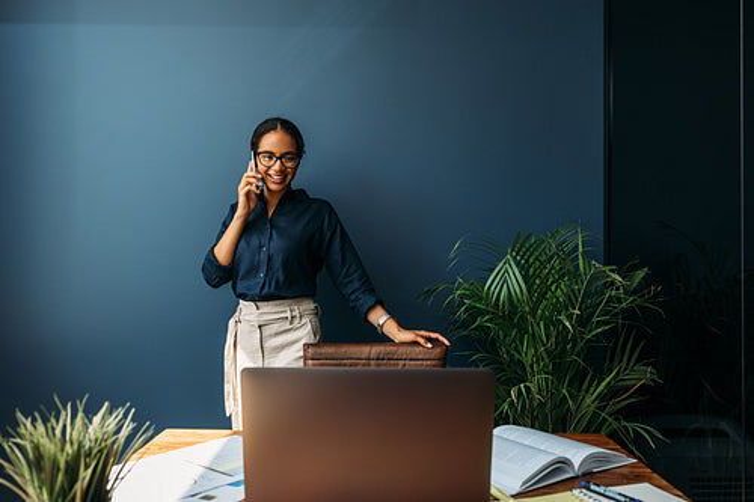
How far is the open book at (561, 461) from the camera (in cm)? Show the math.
Edge pixels: (491, 453), (635, 461)
Real size ~ 33.2 cm
Size in pixels = sqrt((635 - 491)**2 + (461 - 453)**2) = 144 px
Focal length ~ 600 px
Depth = focal length * real size / size in pixels = 600 * 33.2 / 144 = 138.3 cm
